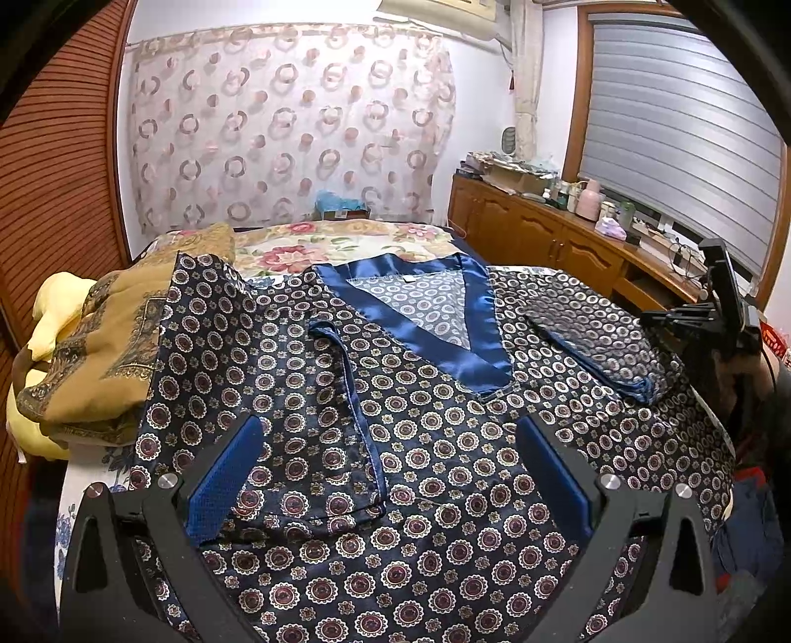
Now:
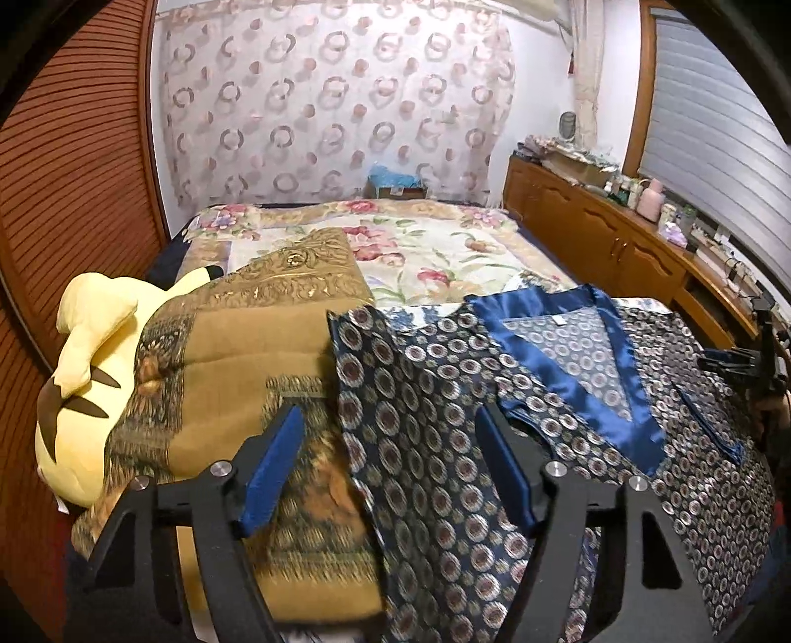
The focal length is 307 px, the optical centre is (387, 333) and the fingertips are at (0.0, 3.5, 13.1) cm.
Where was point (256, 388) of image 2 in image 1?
[138, 299]
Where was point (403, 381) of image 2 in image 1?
[222, 295]
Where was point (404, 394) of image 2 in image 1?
[220, 302]
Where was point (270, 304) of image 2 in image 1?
[162, 264]
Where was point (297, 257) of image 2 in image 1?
[190, 239]
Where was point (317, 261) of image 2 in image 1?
[200, 240]
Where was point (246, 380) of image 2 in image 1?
[135, 296]
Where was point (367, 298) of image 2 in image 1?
[221, 254]
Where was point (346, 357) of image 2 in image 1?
[179, 271]
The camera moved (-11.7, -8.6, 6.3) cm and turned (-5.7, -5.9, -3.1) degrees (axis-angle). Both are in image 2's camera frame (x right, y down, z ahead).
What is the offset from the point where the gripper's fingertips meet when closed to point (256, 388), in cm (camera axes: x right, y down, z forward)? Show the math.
Same point in image 1: (138, 299)
Lens distortion: too large to triangulate
Depth by eye: about 14.4 cm
Right of the camera: about -6.6 cm
Down from the camera: about 2.8 cm
From the fingertips = (right, down, depth) - fingertips = (-6.6, 2.8, 14.4) - (0.0, 3.5, 13.1) = (-6.6, -0.7, 1.3) cm
Is that point where the fingertips would close? no
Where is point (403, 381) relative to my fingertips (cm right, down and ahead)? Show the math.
Same point in image 1: (222, 295)
Lens distortion: too large to triangulate
Depth by eye: about 16.9 cm
Right of the camera = (x - centre x) * depth / focal length = (403 - 387) * 16.9 / 307 = 0.9 cm
Down from the camera = (y - centre y) * depth / focal length = (381 - 333) * 16.9 / 307 = 2.6 cm
From the fingertips = (right, down, depth) - fingertips = (0.9, 2.6, 16.9) - (0.0, 3.5, 13.1) = (0.9, -0.9, 3.8) cm
Is that point where the fingertips would close? no
